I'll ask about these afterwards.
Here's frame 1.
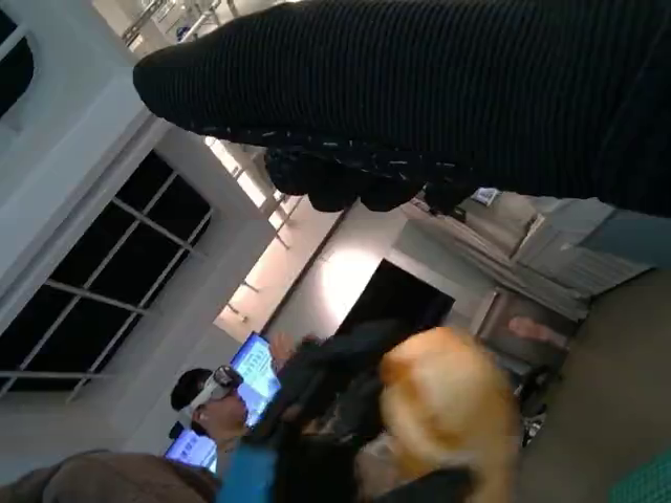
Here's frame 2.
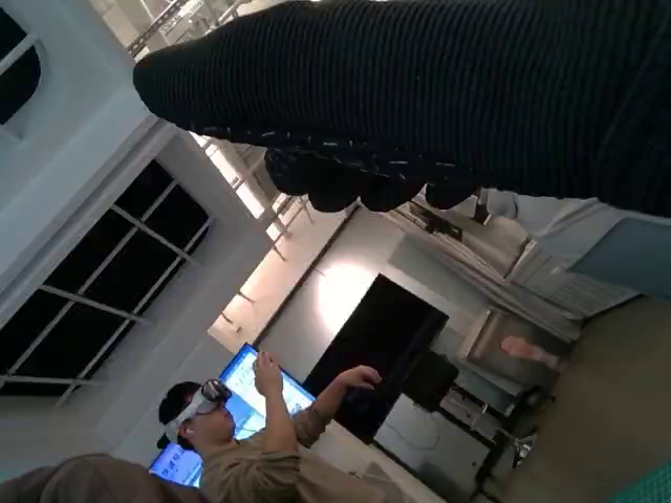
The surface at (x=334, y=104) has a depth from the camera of 2.7 inches.
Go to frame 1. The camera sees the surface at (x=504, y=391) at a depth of 6.6 inches.
